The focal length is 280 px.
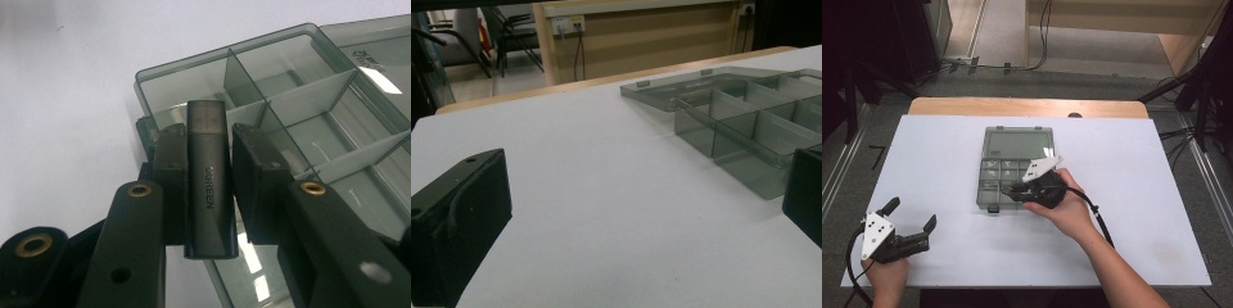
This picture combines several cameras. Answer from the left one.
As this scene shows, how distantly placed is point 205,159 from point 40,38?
231 mm

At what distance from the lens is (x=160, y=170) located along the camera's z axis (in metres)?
0.078

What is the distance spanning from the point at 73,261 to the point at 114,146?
0.135 m

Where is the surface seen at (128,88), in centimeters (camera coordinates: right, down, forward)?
(-6.0, -5.2, 21.7)

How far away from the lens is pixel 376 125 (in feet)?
0.662

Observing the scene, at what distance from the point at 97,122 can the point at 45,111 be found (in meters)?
0.043

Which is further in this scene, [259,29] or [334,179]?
[259,29]

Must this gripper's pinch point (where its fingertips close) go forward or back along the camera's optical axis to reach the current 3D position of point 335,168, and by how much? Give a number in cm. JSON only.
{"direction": "forward", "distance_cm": 4.2}

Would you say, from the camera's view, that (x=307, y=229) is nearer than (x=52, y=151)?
Yes

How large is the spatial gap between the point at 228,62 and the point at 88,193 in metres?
0.125

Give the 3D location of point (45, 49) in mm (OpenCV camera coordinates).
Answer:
(-140, -92, 236)

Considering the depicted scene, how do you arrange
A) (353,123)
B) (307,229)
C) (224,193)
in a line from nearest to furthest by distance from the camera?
1. (307,229)
2. (224,193)
3. (353,123)

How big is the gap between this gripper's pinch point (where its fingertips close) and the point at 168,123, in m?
0.095

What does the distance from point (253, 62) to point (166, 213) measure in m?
0.149

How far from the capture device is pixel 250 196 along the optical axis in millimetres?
84

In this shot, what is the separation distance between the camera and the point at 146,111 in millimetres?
158

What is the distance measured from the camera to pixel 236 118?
6.41 inches

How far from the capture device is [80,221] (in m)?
0.165

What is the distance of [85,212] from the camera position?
168 millimetres

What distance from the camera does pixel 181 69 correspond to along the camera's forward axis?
176 mm

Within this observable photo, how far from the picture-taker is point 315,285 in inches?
2.35

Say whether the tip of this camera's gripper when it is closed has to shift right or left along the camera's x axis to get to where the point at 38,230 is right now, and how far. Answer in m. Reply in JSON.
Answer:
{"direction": "left", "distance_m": 0.041}

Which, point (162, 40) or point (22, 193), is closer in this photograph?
point (22, 193)

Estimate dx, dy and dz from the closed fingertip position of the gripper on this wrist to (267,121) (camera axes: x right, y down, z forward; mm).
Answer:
(34, -25, 52)

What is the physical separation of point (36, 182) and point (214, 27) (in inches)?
7.69

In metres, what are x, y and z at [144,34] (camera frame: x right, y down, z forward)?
(-0.055, -0.108, 0.248)

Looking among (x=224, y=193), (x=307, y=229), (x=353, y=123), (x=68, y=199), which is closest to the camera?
(x=307, y=229)
